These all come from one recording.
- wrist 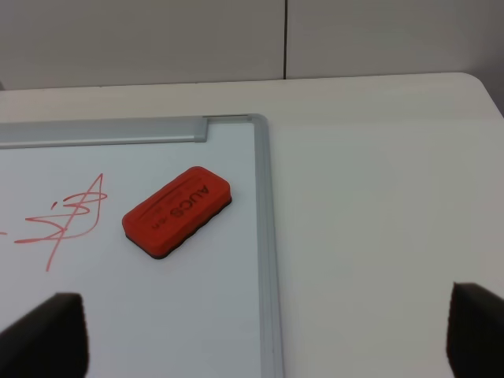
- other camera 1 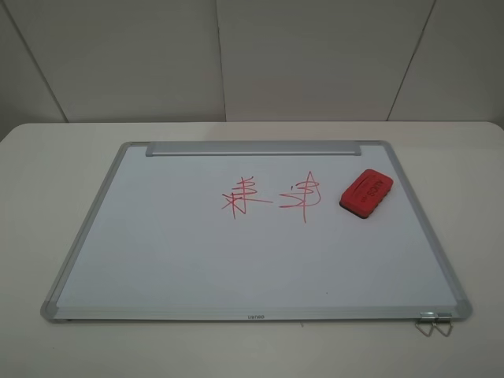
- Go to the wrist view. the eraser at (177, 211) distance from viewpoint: 0.444 meters
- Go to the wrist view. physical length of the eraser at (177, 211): 0.105 meters
